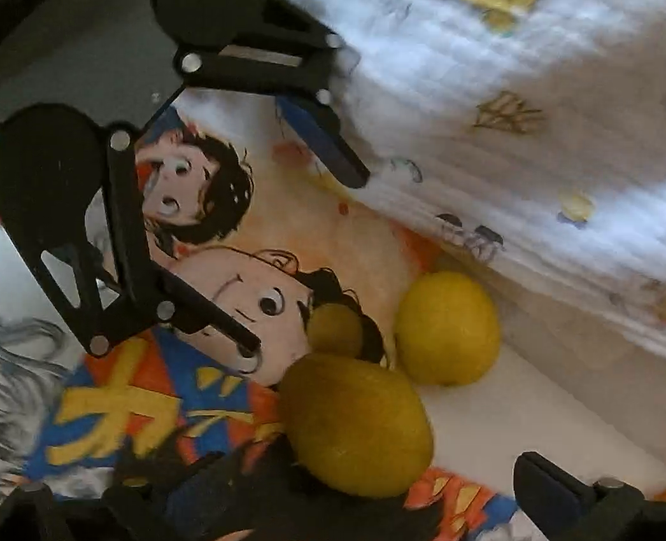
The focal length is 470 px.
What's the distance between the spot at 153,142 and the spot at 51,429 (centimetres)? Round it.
about 18 centimetres

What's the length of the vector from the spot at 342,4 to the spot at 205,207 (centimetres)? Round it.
about 13 centimetres

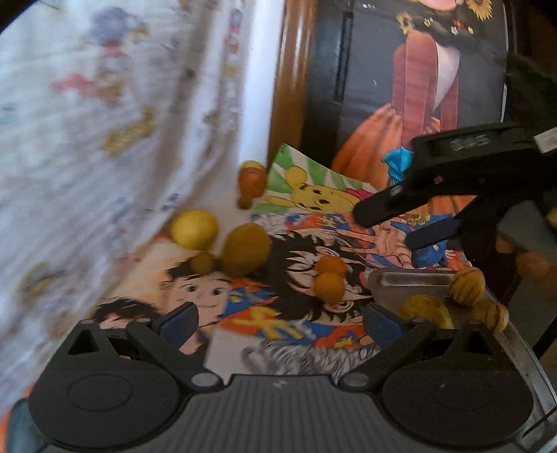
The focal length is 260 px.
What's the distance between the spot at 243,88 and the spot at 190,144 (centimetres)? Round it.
about 30 centimetres

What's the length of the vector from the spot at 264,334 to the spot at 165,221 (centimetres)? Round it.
about 19 centimetres

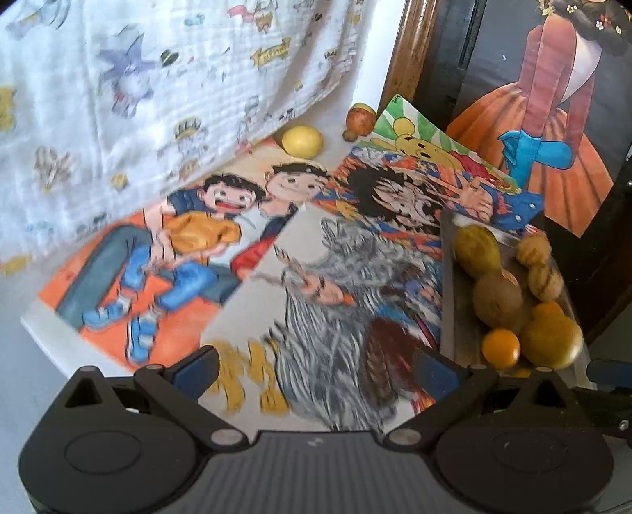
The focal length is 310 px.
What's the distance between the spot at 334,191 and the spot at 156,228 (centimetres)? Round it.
about 22 centimetres

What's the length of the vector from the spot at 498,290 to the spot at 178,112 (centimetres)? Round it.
about 32 centimetres

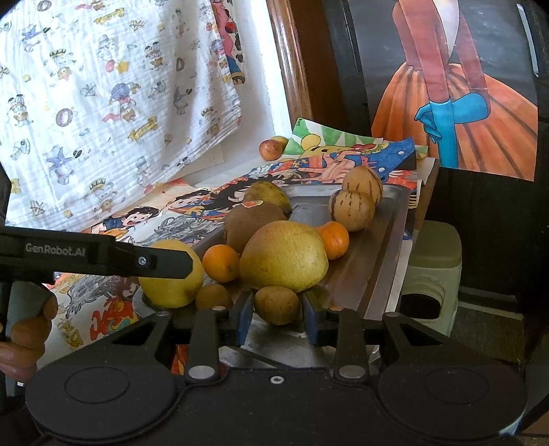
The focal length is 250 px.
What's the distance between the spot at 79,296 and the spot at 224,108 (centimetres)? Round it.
about 54 centimetres

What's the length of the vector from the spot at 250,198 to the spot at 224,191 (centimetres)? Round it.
about 21 centimetres

